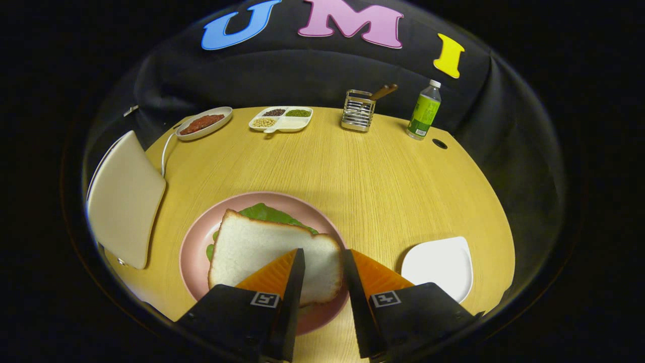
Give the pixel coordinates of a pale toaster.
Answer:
(125, 199)

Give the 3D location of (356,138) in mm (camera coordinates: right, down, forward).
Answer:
(68, -133, 371)

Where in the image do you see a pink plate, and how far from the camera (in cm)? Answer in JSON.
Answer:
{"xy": [194, 252], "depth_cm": 13.8}

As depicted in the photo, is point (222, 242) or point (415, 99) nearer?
point (222, 242)

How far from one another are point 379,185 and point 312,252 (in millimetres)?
182

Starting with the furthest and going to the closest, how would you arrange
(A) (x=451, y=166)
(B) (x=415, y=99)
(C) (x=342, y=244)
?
(B) (x=415, y=99), (A) (x=451, y=166), (C) (x=342, y=244)

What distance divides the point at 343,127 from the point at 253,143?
0.735ft

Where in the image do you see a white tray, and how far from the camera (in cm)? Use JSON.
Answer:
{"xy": [443, 262], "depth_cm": 17.8}

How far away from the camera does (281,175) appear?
10.81 inches

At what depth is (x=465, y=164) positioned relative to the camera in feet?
1.21

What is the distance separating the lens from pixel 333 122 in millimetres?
418

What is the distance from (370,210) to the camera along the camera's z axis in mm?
241

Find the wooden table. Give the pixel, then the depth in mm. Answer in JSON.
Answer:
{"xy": [383, 176], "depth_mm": 292}

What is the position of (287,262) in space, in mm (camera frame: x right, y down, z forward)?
(-31, 68, 116)

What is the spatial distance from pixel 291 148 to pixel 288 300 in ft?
1.02

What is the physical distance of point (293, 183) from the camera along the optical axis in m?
0.26

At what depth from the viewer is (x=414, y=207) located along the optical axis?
24.9 cm

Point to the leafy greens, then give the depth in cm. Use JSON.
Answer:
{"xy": [267, 213], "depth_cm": 19.4}

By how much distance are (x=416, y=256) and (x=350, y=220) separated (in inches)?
4.53

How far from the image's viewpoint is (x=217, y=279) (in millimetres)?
102

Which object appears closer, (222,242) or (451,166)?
(222,242)

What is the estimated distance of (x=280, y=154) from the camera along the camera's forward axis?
314 millimetres
